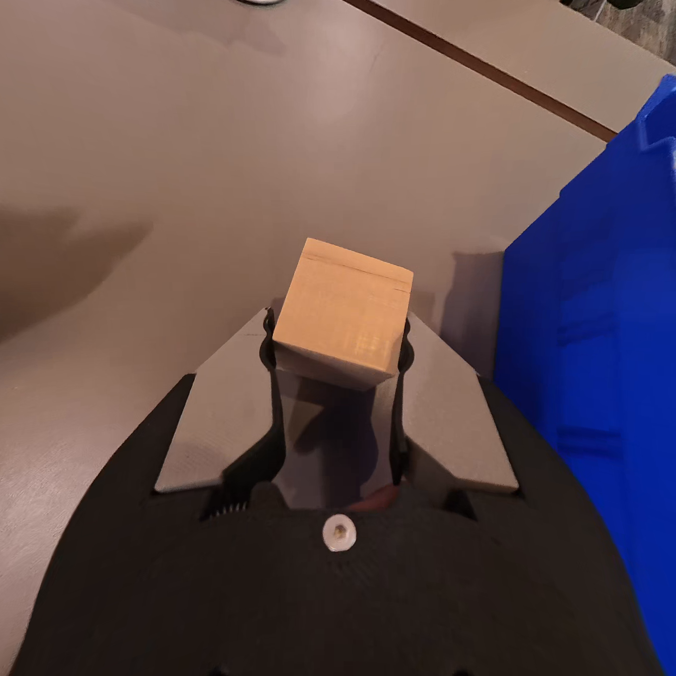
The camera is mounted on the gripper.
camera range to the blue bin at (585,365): 114 mm
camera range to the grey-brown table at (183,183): 180 mm
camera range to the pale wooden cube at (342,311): 117 mm
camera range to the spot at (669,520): 75 mm
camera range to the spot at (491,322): 192 mm
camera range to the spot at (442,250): 201 mm
